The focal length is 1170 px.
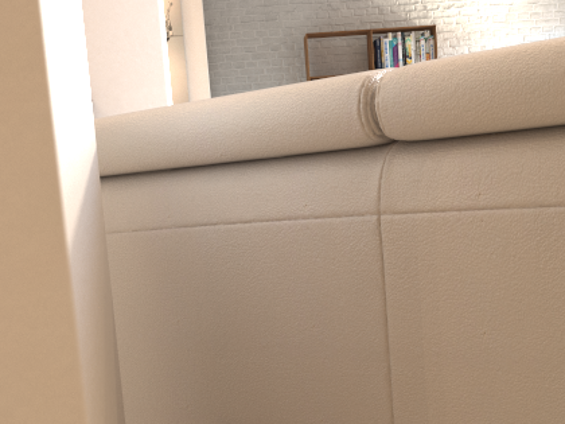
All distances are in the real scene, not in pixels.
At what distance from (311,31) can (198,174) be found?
1098 centimetres

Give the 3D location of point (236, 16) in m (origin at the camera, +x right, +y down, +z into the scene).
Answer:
(-0.47, -1.96, 12.60)

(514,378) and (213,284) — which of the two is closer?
(514,378)

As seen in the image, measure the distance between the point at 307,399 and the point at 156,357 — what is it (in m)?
0.35

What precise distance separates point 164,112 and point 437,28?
11.2 m

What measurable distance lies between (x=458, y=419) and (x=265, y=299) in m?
0.37

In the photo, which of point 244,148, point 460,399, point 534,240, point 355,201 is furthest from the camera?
point 244,148

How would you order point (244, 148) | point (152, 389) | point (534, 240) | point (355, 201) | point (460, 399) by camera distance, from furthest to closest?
point (152, 389), point (244, 148), point (355, 201), point (460, 399), point (534, 240)

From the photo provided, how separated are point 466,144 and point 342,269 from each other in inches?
9.6

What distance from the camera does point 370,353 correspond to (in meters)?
1.53

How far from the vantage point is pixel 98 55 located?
5057 mm

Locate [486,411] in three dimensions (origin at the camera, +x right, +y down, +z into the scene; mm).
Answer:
(248, 240, 1400)

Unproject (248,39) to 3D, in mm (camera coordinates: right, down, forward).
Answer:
(-348, -1733, 12604)

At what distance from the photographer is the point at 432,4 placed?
500 inches

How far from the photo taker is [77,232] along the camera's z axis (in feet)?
4.74

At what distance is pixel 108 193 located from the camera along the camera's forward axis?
77.3 inches

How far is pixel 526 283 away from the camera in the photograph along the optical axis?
135 centimetres

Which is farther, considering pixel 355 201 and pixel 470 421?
pixel 355 201

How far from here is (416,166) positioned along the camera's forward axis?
1.48m

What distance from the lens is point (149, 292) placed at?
1880 millimetres

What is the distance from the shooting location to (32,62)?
1349 millimetres

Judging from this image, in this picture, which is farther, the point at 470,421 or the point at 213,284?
the point at 213,284

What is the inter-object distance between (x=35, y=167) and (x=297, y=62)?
11.4 metres
